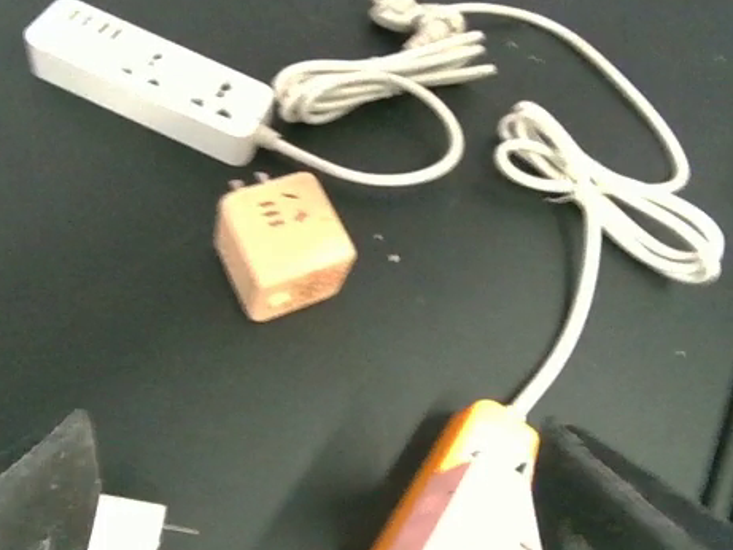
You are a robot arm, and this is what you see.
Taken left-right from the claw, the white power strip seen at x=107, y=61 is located one hundred thirty-five millimetres left.
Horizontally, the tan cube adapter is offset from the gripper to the left.
